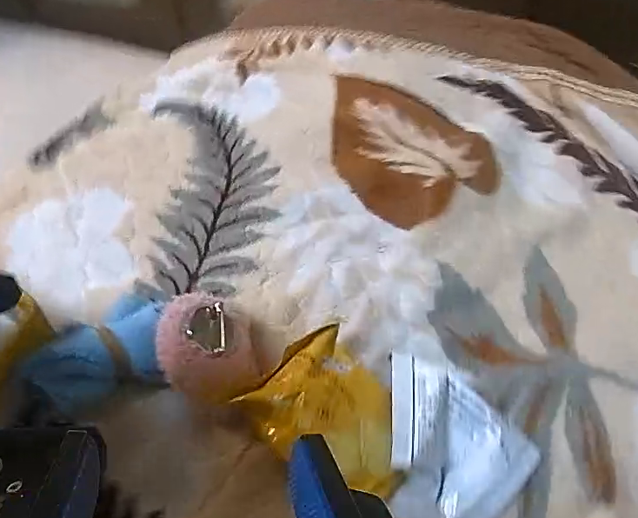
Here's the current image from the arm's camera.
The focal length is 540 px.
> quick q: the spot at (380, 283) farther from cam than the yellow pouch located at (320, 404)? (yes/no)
Yes
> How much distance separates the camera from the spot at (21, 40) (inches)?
Approx. 62.3 inches
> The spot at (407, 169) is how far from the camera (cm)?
Approx. 31.9 centimeters
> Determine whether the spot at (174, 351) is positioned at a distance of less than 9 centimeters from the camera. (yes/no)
No
